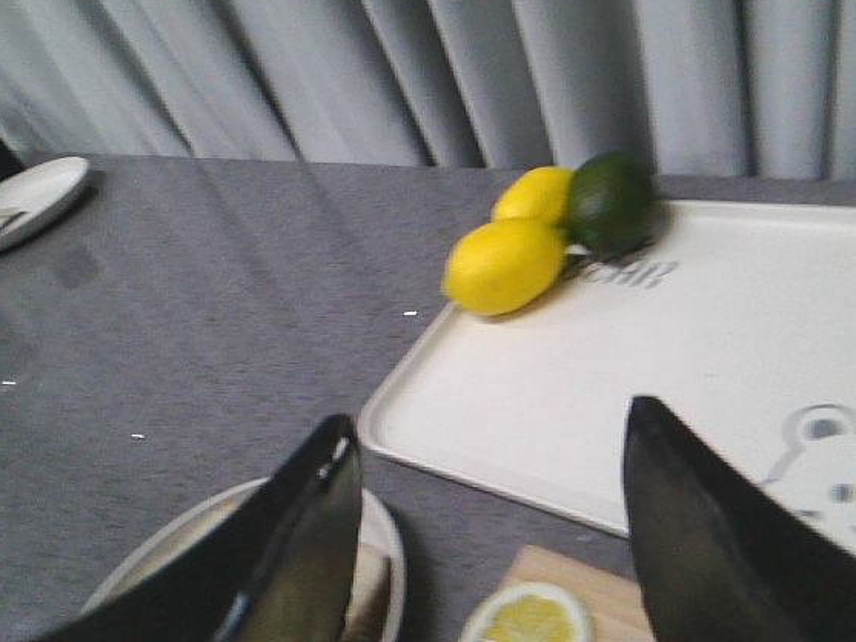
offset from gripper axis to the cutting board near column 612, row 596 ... right by 5.5 cm / down by 19.6 cm
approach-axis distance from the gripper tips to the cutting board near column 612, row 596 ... 17.3 cm
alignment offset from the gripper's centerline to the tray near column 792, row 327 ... right by 18.0 cm / down by 13.0 cm
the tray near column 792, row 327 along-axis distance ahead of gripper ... 31.5 cm
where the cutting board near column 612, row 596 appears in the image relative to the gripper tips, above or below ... below
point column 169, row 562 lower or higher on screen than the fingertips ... lower
